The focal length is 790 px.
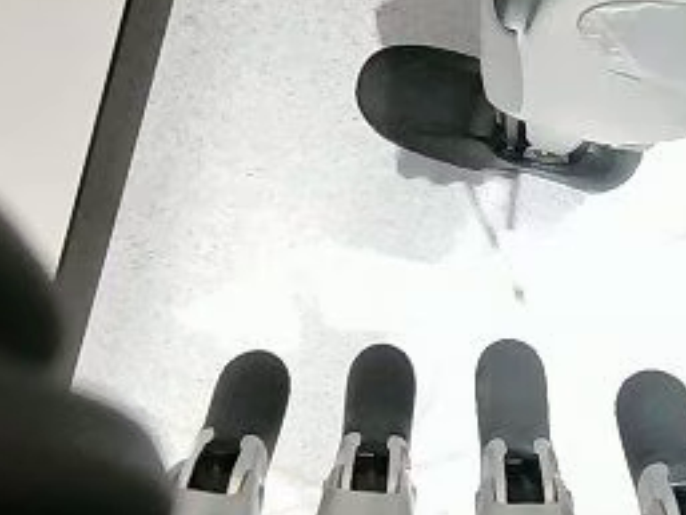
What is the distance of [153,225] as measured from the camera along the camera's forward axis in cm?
57.1

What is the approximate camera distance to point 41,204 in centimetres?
47.0

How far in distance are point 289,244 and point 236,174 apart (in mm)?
59

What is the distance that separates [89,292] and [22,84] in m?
0.185

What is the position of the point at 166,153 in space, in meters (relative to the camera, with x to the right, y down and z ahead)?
(-0.120, -0.069, 0.568)

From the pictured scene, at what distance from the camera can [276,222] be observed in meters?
0.555

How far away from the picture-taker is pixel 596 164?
0.495 meters

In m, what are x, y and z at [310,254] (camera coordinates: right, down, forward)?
(-0.022, -0.001, 0.550)

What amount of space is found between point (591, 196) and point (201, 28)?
0.279 metres

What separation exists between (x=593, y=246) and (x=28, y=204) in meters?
0.340

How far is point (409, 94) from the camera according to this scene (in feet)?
1.646

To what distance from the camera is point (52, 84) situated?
0.444 metres

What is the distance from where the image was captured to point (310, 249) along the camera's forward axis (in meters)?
0.550

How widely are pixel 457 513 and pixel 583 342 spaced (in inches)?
5.71

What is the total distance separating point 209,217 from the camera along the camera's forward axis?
56.4cm

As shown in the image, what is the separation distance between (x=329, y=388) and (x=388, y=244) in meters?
0.107

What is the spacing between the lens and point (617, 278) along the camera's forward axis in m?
0.507

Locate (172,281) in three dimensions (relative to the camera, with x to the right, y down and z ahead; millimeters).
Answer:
(-120, 18, 570)
